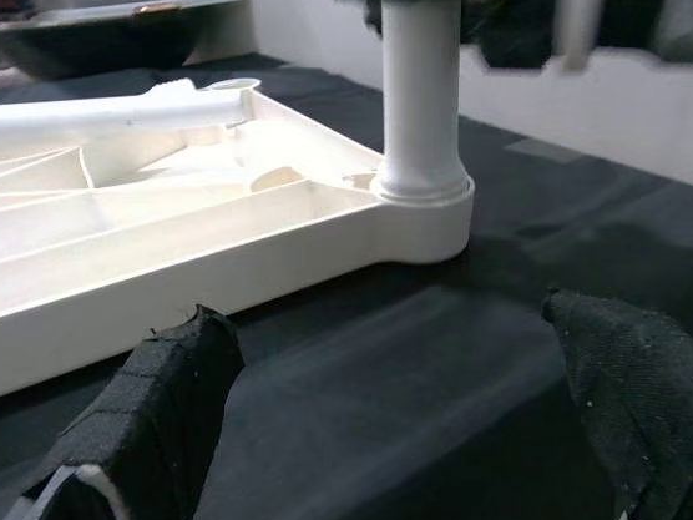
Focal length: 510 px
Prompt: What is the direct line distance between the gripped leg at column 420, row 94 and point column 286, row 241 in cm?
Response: 9.6

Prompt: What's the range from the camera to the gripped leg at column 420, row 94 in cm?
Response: 24.5

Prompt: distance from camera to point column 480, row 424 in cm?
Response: 18.6

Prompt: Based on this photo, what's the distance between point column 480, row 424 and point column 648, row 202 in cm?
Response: 24.5

